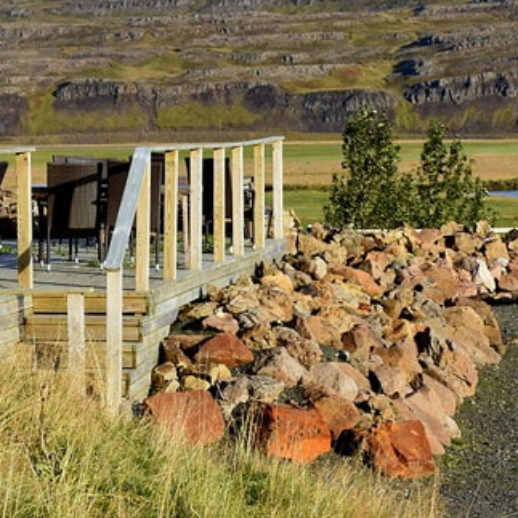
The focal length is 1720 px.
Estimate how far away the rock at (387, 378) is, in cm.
1250.8
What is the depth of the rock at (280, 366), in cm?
1192.2
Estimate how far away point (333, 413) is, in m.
11.172
